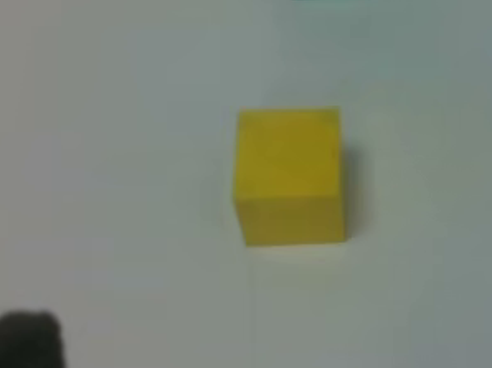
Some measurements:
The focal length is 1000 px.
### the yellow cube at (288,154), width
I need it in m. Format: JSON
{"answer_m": 0.038}

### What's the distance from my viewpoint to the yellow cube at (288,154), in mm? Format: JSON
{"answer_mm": 369}

